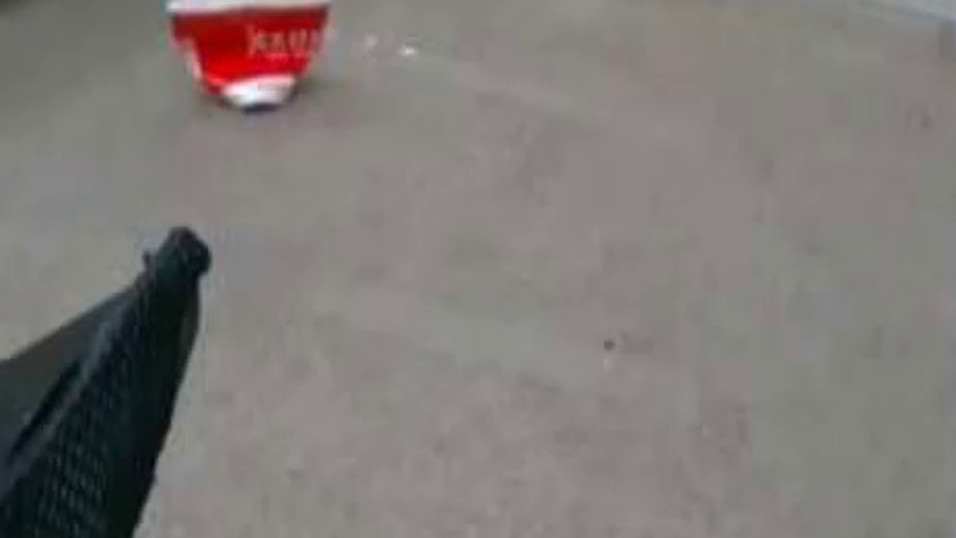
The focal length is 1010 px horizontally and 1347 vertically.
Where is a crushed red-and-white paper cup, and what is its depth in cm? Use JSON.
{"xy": [250, 42], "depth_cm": 98.9}
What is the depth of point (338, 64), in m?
1.108
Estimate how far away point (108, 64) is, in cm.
106.6
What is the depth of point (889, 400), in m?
0.725
